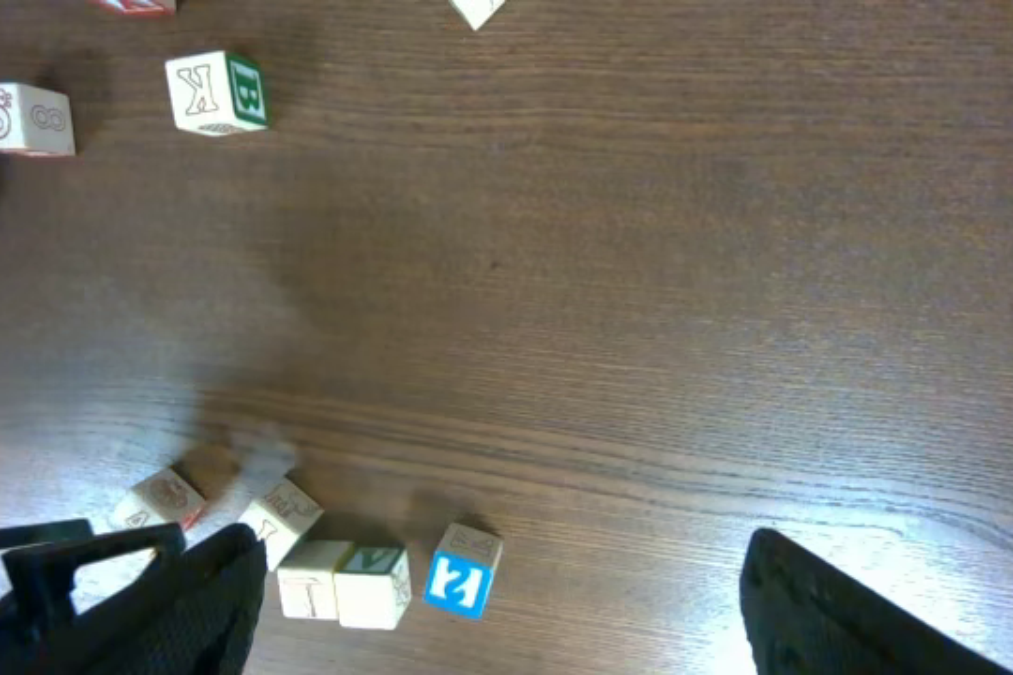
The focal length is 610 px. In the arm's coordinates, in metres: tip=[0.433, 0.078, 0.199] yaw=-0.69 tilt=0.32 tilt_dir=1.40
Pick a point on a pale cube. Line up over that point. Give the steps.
Pale cube: at (19, 111)
Where the gripper would land: (572, 345)
Offset right in the picture: about -0.269 m
Offset up in the picture: about 0.112 m
Picture right, in the arm's axes = (cos(yaw), sin(yaw)) = (cos(-0.69), sin(-0.69)) = (0.771, -0.637)
Picture up, in the arm's axes = (-sin(yaw), cos(yaw)) = (0.637, 0.771)
Move = offset right * picture right + offset up * picture up = -0.269 * (0.771, -0.637) + 0.112 * (0.637, 0.771) = (-0.136, 0.258) m
New position = tip + move = (0.433, 0.078) + (-0.136, 0.258) = (0.297, 0.336) m
Length of the move = sqrt((-0.136)^2 + 0.258^2) = 0.292 m
Lined up already (within 0.02 m)? 0.292 >= 0.02, so no
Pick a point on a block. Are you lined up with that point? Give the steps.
Block: at (214, 81)
Where the gripper would land: (572, 345)
Offset right in the picture: about -0.162 m
Offset up in the picture: about 0.122 m
Picture right, in the arm's axes = (cos(yaw), sin(yaw)) = (cos(-0.69), sin(-0.69)) = (0.771, -0.637)
Picture up, in the arm's axes = (-sin(yaw), cos(yaw)) = (0.637, 0.771)
Move = offset right * picture right + offset up * picture up = -0.162 * (0.771, -0.637) + 0.122 * (0.637, 0.771) = (-0.047, 0.197) m
New position = tip + move = (0.433, 0.078) + (-0.047, 0.197) = (0.386, 0.275) m
Length of the move = sqrt((-0.047)^2 + 0.197^2) = 0.203 m
Lined up (within 0.02 m)? 0.203 >= 0.02, so no
